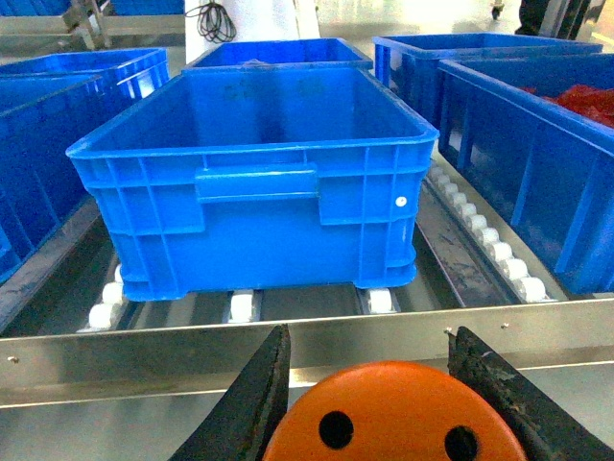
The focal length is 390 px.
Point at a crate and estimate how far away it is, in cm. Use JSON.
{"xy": [273, 177], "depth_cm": 32.2}
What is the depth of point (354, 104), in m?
0.708
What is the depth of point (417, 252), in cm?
48.1
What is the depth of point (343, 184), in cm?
34.2
